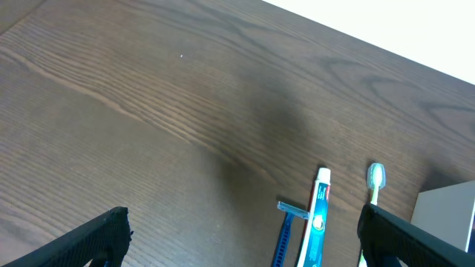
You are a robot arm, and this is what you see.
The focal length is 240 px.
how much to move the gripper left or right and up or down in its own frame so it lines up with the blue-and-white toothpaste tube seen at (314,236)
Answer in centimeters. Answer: 9.6 right and 18.1 down
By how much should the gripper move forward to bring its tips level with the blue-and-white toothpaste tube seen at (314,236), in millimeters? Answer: 148
